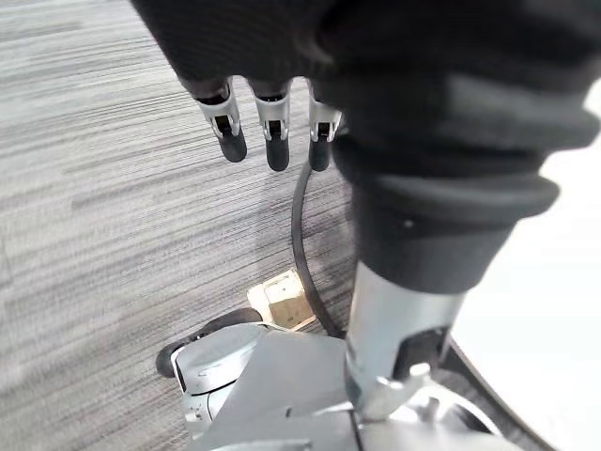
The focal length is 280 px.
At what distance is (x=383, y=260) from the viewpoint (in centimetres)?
7.3

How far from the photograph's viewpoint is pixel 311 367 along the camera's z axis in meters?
0.167

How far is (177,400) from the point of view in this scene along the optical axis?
0.525 meters

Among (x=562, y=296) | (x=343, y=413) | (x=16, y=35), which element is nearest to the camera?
(x=343, y=413)

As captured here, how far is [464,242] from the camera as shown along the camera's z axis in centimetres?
6.6

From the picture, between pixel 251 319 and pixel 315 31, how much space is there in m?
0.589

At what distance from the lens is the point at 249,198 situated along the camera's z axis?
665 millimetres

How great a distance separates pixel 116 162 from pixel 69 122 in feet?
0.459

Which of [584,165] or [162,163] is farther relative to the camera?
[162,163]

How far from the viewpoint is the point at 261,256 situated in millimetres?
634

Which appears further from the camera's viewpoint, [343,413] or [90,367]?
[90,367]

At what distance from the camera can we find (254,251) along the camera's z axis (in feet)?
2.081

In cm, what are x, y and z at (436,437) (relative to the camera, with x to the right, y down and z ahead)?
(5.0, 8.0, 11.0)

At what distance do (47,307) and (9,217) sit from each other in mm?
196

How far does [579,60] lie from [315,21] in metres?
0.050

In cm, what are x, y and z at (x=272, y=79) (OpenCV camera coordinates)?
(-1.1, -4.9, 9.0)

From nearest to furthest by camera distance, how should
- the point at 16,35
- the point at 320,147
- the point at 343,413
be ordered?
the point at 343,413
the point at 320,147
the point at 16,35

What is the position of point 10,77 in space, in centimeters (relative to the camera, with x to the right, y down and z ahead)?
(-66.6, -34.9, 61.8)

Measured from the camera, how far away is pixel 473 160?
5.7 cm

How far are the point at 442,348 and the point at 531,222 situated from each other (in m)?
0.362

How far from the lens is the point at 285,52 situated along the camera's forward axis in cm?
7.4

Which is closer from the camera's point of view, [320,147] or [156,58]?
[320,147]

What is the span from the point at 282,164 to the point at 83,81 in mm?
749
